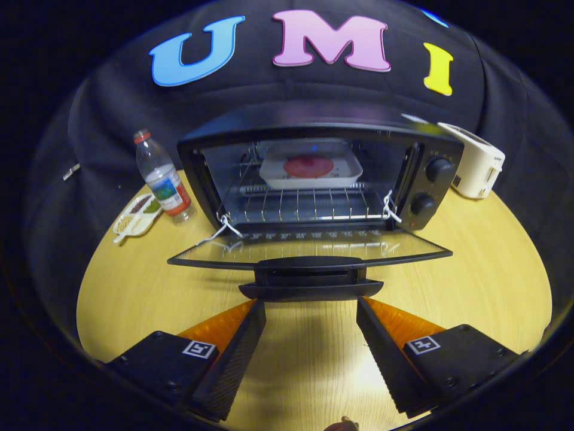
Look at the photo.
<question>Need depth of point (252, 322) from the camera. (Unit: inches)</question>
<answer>4.2 in</answer>
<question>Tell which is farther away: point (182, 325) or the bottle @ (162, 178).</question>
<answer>The bottle @ (162, 178)</answer>
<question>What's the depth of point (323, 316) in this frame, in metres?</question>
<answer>0.197 m</answer>
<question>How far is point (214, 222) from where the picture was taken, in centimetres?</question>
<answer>25.4 cm</answer>
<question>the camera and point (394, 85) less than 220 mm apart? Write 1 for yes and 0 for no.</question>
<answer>0</answer>
